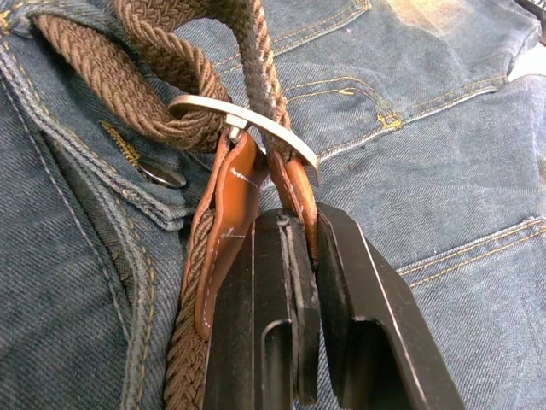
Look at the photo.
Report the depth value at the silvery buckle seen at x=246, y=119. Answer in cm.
~8.6 cm.
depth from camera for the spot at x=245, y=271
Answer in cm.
~6.7 cm.
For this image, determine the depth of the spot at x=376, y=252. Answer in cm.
~7.0 cm.
